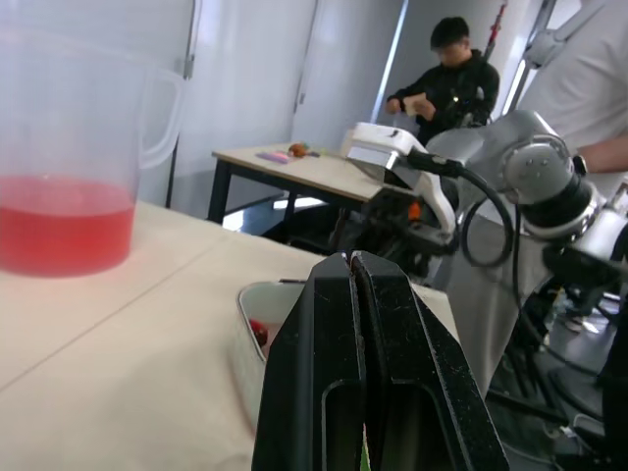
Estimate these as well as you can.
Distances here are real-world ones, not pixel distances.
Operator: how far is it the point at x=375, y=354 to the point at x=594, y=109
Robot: around 1.11 meters
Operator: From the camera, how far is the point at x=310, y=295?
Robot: around 0.07 meters
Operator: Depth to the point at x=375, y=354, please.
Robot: around 0.06 meters
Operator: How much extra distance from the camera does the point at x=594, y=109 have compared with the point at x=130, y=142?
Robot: around 0.40 meters
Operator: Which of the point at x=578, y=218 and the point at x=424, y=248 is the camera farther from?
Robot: the point at x=578, y=218
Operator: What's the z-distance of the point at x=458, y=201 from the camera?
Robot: around 0.29 meters
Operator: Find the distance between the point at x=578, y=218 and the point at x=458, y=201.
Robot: around 0.13 meters
